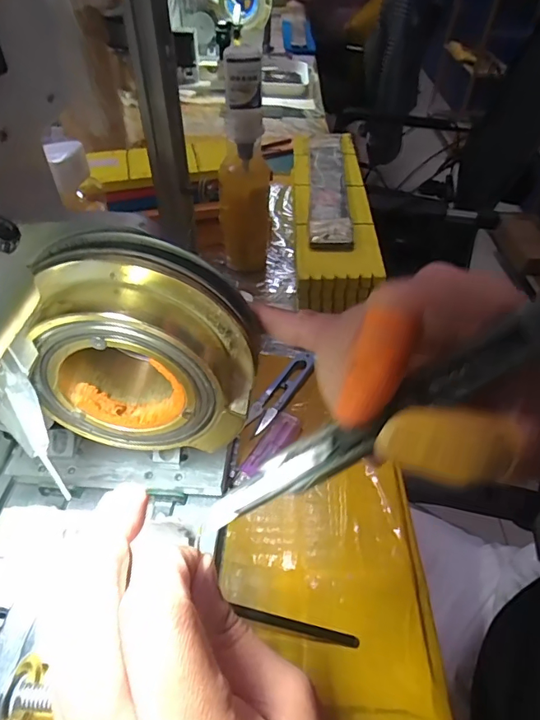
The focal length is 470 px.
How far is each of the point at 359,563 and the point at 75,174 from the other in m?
0.423

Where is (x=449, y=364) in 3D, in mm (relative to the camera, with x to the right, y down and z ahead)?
(64, 2, 167)

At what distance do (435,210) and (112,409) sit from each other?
0.823 metres

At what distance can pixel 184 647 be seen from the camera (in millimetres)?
132

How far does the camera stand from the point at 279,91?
101.6 centimetres

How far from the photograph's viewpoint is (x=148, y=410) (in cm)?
24.7

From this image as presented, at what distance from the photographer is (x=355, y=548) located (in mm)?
308

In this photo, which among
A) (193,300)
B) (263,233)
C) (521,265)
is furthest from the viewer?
(521,265)

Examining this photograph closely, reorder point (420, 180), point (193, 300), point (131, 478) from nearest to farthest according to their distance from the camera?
1. point (193, 300)
2. point (131, 478)
3. point (420, 180)

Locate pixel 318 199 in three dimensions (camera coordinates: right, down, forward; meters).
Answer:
(0.055, -0.178, 0.521)

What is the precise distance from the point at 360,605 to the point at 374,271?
278mm

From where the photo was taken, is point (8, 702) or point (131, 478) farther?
point (131, 478)

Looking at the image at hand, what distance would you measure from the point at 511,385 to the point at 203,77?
3.650 ft

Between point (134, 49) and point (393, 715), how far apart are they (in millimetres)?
422

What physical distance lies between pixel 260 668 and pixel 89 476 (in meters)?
0.189

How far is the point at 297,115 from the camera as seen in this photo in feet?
3.213

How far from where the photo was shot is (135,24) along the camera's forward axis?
0.953 ft

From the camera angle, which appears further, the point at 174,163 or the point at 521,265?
the point at 521,265

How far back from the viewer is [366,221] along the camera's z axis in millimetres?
504

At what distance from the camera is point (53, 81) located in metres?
0.328

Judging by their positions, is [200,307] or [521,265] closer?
[200,307]

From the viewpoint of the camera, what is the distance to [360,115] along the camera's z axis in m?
1.350

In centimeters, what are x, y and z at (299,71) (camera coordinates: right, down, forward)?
(7.1, -70.5, 114.2)
